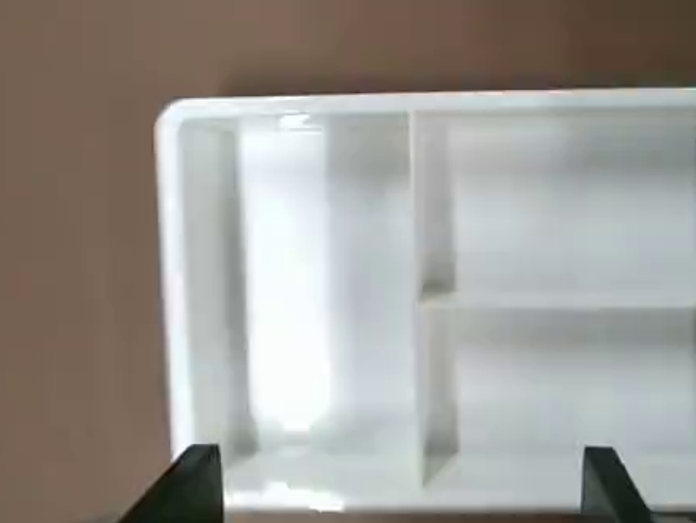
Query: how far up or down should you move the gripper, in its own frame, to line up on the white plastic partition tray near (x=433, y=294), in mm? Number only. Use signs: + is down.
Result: -25
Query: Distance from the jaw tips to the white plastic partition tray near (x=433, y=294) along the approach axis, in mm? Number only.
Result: 88
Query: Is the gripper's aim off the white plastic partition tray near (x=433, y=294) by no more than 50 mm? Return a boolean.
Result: True
